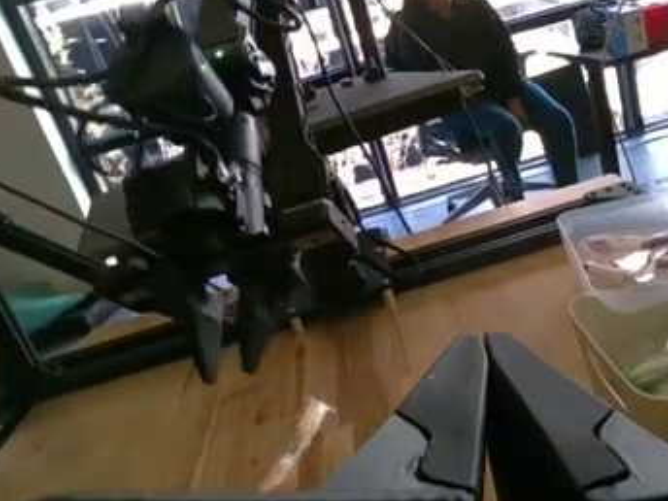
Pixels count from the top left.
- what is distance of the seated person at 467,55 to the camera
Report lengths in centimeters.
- 263.9 cm
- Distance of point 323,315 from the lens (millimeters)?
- 721 mm
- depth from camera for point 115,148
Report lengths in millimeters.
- 3662 mm
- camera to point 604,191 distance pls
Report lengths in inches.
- 29.8 in
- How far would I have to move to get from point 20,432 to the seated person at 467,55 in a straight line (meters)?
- 2.364 m
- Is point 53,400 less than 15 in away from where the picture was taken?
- no
